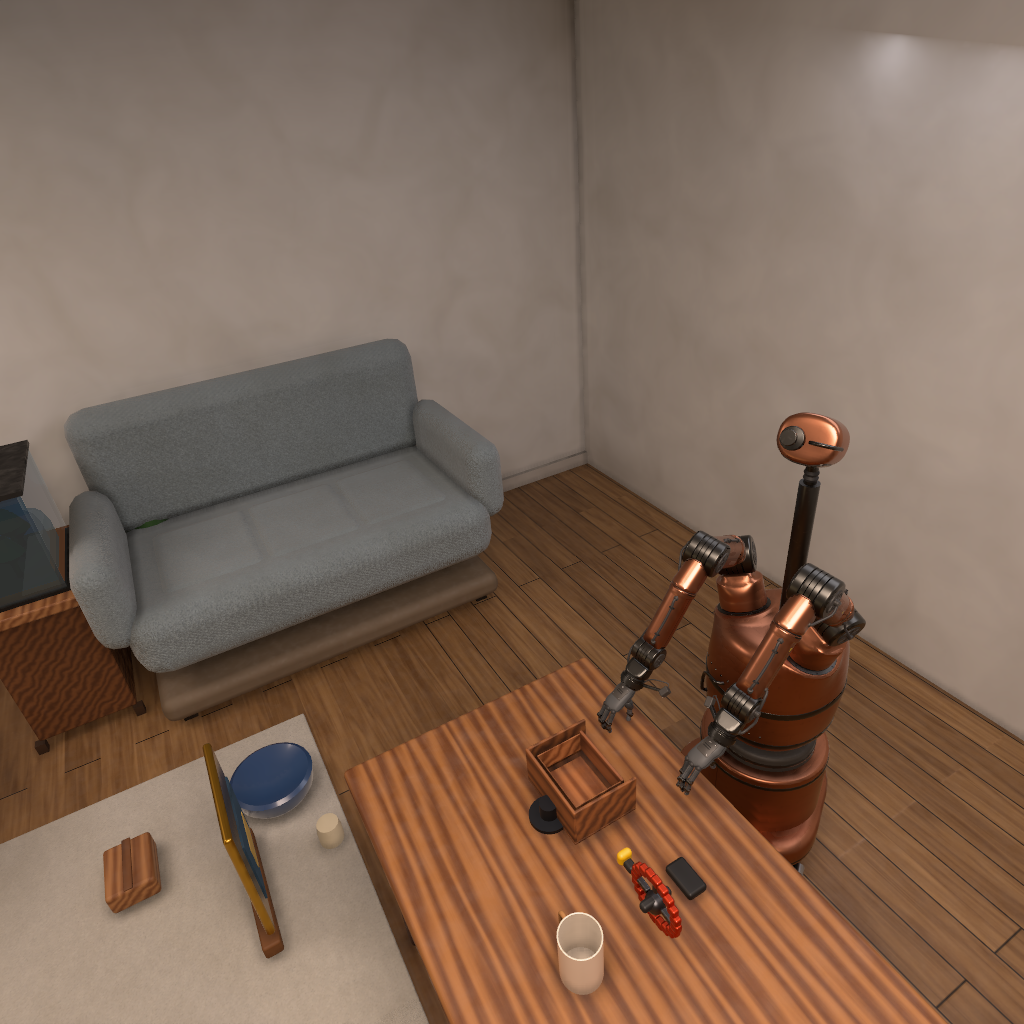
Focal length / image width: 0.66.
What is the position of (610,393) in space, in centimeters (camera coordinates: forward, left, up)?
(445.5, -63.6, 76.6)

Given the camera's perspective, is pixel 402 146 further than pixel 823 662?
Yes

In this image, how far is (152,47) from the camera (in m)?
2.85

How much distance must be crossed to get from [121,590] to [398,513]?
3.930 feet

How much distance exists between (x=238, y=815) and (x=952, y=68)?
3.31 metres

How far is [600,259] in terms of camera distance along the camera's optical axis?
161.58 inches

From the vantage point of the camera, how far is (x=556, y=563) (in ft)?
13.01

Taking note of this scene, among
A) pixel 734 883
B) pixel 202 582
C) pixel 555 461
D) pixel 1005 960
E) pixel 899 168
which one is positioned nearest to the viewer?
pixel 734 883

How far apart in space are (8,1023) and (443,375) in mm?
3339

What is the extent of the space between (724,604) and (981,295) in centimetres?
142.1

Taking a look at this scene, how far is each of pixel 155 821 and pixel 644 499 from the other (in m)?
3.16

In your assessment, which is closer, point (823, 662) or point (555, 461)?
point (823, 662)

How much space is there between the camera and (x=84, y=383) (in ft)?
10.64

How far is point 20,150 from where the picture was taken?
2.79 m

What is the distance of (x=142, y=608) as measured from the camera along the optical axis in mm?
2839

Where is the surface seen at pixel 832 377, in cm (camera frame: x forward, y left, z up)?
(295.3, -137.3, 57.6)

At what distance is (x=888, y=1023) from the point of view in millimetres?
1280

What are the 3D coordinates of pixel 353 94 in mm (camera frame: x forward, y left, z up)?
(3289, 756, 1991)

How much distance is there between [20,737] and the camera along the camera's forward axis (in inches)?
123.42

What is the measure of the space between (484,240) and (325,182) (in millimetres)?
930

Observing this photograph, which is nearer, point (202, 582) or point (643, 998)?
point (643, 998)

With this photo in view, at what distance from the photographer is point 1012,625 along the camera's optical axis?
2.60 metres

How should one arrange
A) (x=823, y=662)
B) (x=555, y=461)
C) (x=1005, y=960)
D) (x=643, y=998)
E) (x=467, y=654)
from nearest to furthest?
(x=643, y=998), (x=823, y=662), (x=1005, y=960), (x=467, y=654), (x=555, y=461)
